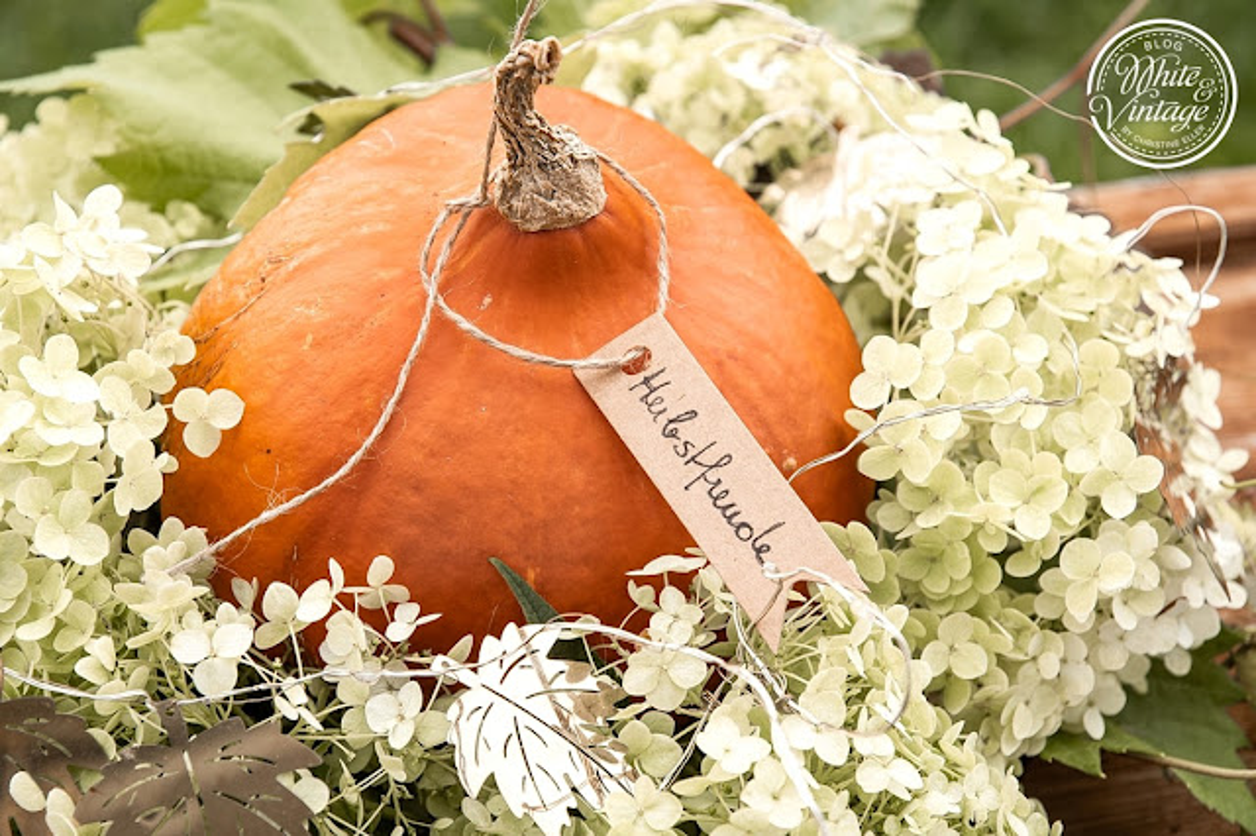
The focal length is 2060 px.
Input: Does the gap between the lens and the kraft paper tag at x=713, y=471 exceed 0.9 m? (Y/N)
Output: N.
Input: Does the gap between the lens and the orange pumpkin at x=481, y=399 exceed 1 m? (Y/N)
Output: N.
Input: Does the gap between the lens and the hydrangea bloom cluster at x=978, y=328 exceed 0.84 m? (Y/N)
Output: N.
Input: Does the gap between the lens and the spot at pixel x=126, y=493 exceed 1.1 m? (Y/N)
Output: N.
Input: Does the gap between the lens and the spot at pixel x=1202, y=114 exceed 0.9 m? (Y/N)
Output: N.
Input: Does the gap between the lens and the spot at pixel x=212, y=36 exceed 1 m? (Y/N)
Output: N.
